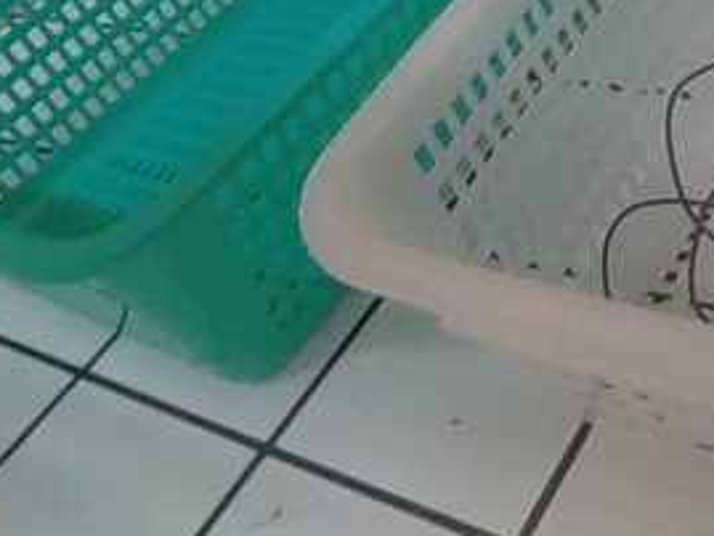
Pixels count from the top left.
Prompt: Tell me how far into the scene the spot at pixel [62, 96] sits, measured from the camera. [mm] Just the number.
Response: 521

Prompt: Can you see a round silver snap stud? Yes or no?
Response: no

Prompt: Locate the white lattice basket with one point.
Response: [548, 86]

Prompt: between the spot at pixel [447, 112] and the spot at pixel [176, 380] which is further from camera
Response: spot at pixel [176, 380]

